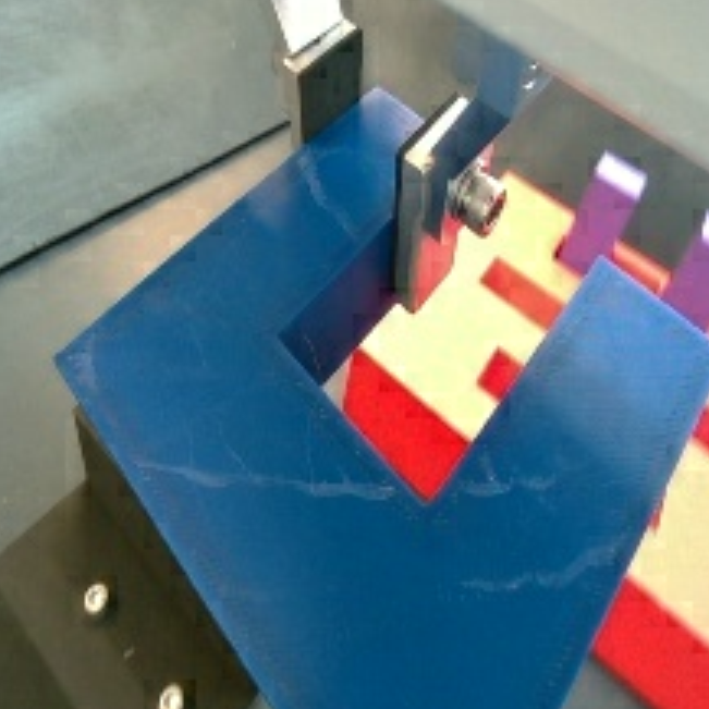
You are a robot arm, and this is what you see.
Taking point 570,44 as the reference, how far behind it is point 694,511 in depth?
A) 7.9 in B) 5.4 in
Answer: A)
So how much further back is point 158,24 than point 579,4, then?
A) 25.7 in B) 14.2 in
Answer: B)
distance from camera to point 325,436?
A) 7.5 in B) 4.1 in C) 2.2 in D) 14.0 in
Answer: B)
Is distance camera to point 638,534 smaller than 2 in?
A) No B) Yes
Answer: A)
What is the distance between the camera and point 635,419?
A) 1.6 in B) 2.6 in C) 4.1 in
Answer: C)
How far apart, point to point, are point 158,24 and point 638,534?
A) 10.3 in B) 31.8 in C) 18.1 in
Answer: C)
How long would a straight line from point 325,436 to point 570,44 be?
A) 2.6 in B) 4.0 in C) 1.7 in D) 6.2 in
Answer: A)
